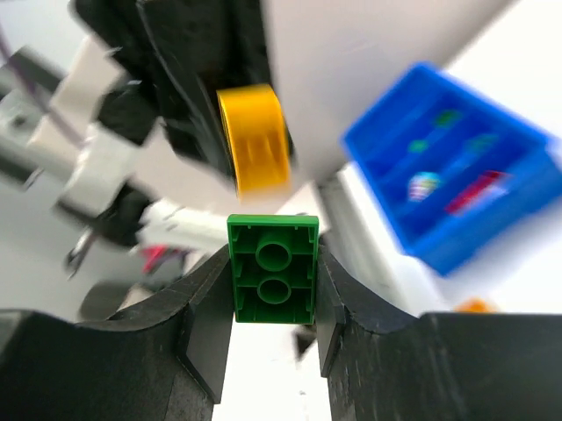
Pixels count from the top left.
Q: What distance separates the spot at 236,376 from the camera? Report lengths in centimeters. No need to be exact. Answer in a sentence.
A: The depth of the spot at 236,376 is 69 centimeters.
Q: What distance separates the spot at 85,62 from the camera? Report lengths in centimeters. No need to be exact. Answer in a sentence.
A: The depth of the spot at 85,62 is 64 centimeters.
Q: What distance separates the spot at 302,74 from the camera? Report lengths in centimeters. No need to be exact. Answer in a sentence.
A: The depth of the spot at 302,74 is 72 centimeters.
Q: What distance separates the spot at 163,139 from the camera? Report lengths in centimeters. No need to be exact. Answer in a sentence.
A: The depth of the spot at 163,139 is 76 centimeters.
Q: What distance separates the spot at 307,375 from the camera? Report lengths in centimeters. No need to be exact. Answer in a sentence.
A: The depth of the spot at 307,375 is 55 centimeters.
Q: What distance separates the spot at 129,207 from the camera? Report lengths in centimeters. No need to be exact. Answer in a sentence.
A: The depth of the spot at 129,207 is 50 centimeters.
